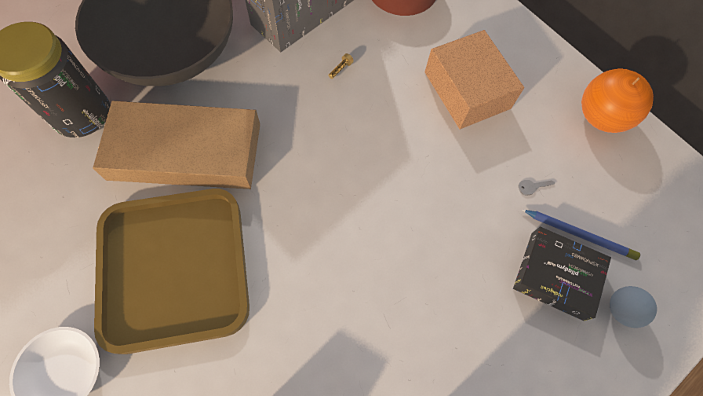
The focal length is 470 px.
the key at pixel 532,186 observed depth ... 56.5cm
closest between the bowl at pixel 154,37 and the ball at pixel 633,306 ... The ball
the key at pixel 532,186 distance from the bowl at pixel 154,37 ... 52.2cm
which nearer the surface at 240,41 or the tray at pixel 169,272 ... The tray at pixel 169,272
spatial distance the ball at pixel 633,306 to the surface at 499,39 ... 37.9cm
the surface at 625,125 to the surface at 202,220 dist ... 50.4cm
